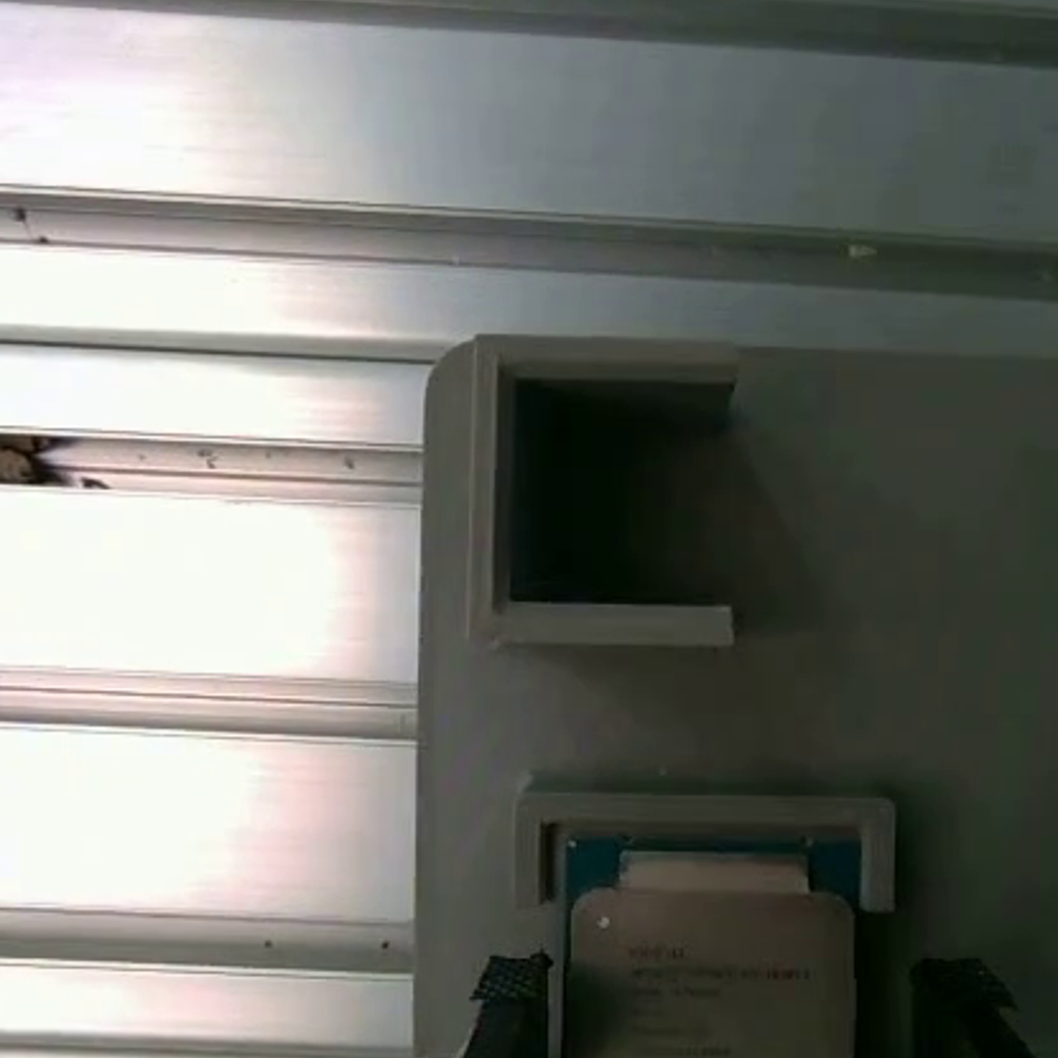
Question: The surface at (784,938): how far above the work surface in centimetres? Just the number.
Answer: 2

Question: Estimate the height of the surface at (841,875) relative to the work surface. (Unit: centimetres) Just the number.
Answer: 2

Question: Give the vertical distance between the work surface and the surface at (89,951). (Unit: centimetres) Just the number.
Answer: 0

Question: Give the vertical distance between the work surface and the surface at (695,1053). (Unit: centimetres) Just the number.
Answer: 2

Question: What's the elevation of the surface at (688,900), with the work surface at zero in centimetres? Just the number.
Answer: 2

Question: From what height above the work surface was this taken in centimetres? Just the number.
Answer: 17

